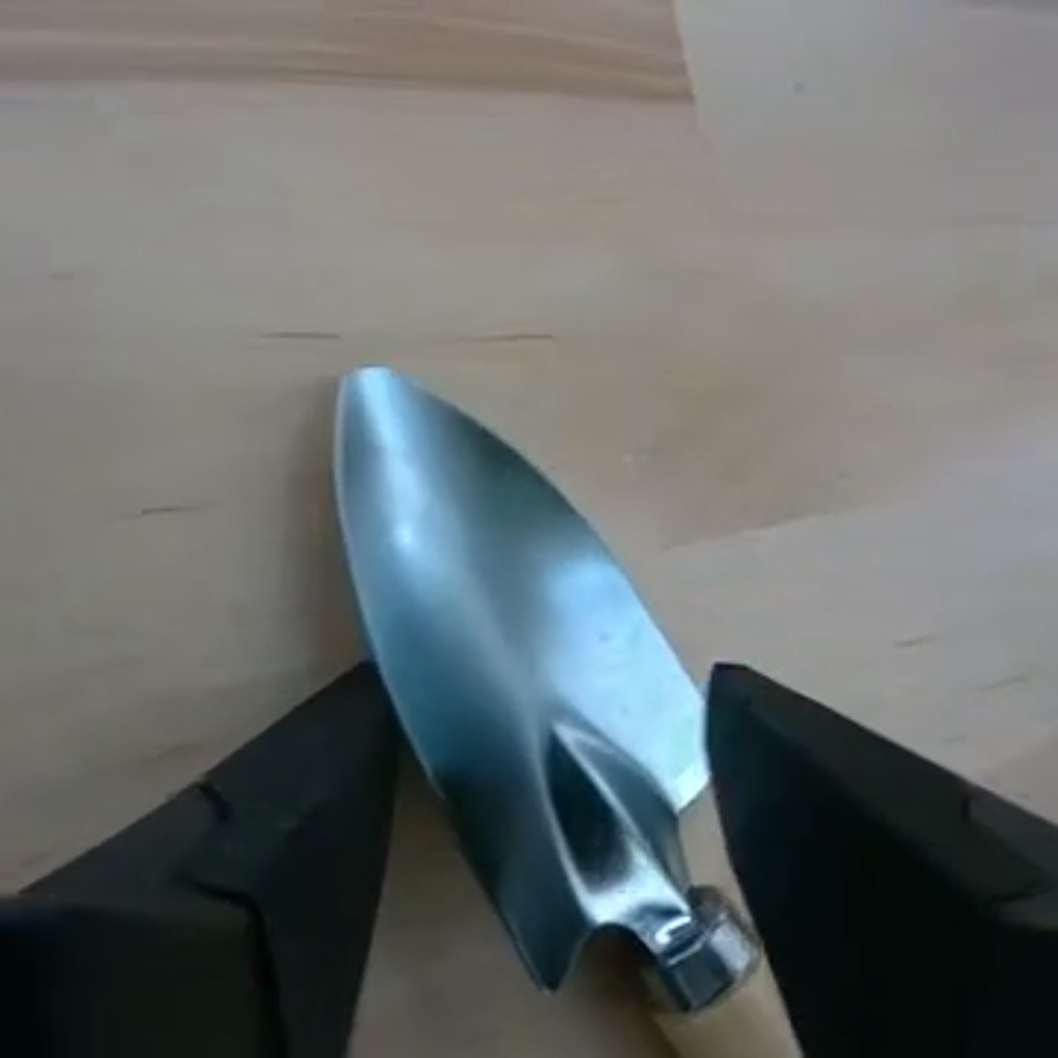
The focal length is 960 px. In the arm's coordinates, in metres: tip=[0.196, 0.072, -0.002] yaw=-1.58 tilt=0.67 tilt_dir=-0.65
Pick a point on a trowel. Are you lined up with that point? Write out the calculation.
Trowel: at (504, 677)
Spot straight below the gripper: (555, 703)
Gap right in the image: about -0.013 m
Gap up in the image: about 0.003 m
Image right, in the arm's axes = (cos(yaw), sin(yaw)) = (cos(-1.58), sin(-1.58)) = (-0.009, -1.000)
Image up, in the arm's axes = (-sin(yaw), cos(yaw)) = (1.000, -0.009)
Move = gap right * image right + gap up * image up = -0.013 * (-0.009, -1.000) + 0.003 * (1.000, -0.009) = (0.003, 0.013) m
Goal = tip + move = (0.196, 0.072) + (0.003, 0.013) = (0.199, 0.085) m
Distance to move = sqrt(0.003^2 + 0.013^2) = 0.013 m
Lined up (within 0.02 m)? 0.013 < 0.02, so yes
